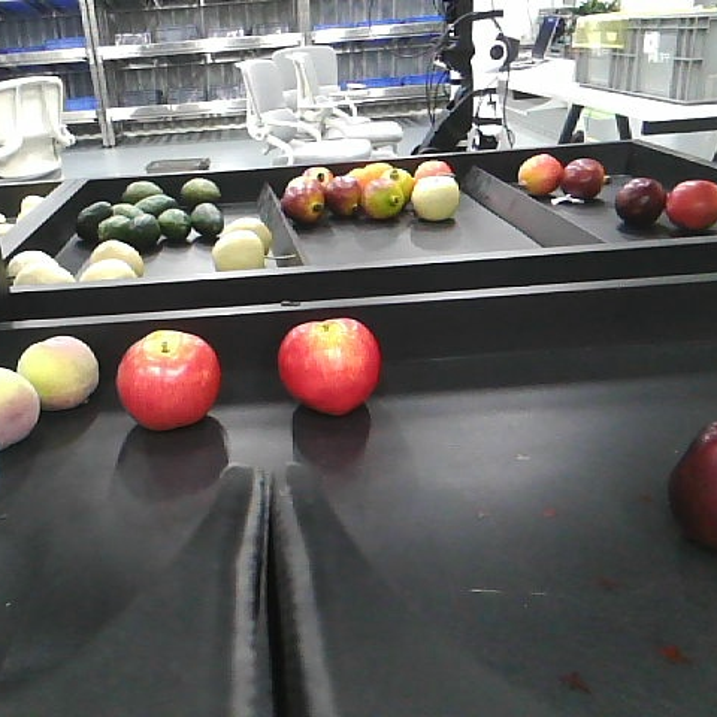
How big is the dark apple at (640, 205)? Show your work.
Physical span ≈ 7.5 cm
Edge pixels: (640, 178), (640, 226)
Span in the image = 226 − 178 = 48 px
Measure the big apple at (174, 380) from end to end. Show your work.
Physical span ≈ 9.6 cm
Edge pixels: (117, 380), (220, 380)
Span in the image = 220 − 117 = 103 px
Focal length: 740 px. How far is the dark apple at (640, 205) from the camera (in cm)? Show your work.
Depth = focal length × physical span ÷ span in the image = 740 × 7.5 ÷ 48 = 115.6 cm
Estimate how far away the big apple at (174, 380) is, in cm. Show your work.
Depth = focal length × physical span ÷ span in the image = 740 × 9.6 ÷ 103 = 69.0 cm
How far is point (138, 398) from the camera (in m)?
0.677
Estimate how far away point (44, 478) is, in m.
0.646
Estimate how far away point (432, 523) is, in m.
0.551
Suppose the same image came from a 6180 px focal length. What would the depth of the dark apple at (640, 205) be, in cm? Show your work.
Depth = focal length × physical span ÷ span in the image = 6180 × 7.5 ÷ 48 = 965.6 cm
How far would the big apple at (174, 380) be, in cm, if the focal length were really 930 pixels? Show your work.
Depth = focal length × physical span ÷ span in the image = 930 × 9.6 ÷ 103 = 86.7 cm
